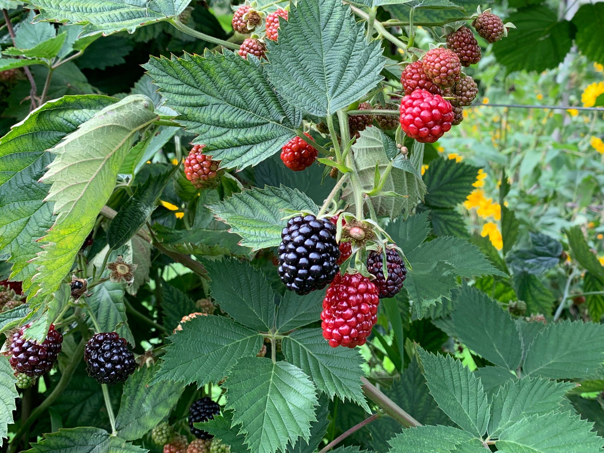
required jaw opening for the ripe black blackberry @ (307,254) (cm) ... 2.3
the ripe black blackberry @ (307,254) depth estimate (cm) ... 23.4
